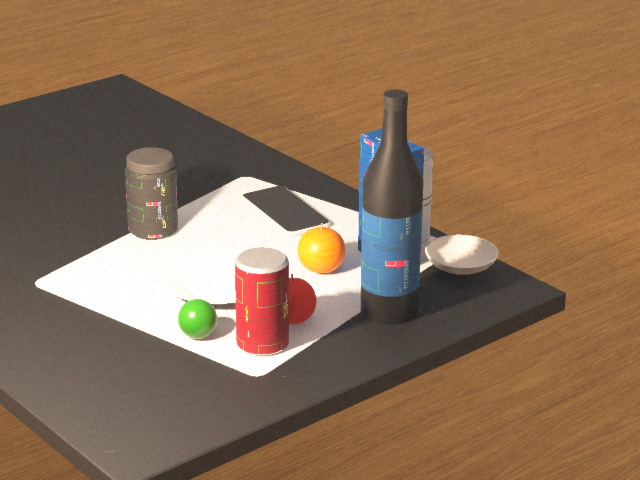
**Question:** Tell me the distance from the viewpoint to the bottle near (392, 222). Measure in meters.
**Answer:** approx. 1.96m

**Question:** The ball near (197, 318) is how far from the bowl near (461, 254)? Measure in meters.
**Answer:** approx. 0.43m

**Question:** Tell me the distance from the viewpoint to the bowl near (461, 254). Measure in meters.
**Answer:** approx. 2.19m

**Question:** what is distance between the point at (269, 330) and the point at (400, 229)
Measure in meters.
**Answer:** approx. 0.21m

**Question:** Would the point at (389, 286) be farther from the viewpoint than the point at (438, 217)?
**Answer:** no

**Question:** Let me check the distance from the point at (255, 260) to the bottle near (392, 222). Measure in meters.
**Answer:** approx. 0.18m

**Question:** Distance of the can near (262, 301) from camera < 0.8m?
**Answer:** no

